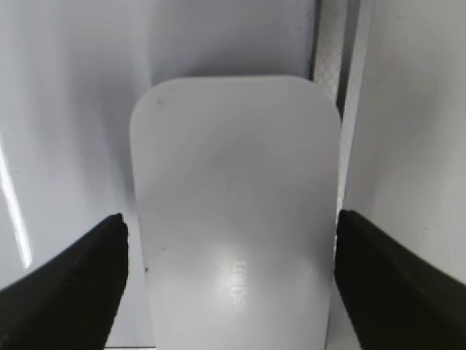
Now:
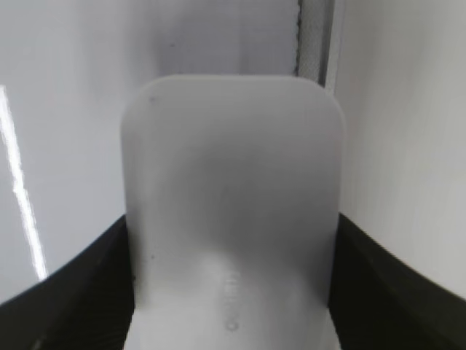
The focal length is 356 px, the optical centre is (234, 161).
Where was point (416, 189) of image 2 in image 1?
out of view
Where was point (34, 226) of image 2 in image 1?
out of view
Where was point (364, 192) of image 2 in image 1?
out of view
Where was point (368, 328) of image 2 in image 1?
on the gripper
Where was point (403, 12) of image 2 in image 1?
out of view
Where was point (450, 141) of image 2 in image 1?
out of view
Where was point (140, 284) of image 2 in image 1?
moved
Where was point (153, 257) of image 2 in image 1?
moved
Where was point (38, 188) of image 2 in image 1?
out of view
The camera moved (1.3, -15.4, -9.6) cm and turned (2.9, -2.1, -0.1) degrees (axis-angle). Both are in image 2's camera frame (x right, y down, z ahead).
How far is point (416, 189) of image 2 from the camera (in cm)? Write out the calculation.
Same point in image 1: out of view, so can't triangulate
Depth ≈ 19.3 cm
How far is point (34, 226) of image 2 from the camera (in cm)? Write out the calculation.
Same point in image 1: out of view, so can't triangulate
Depth ≈ 19.6 cm
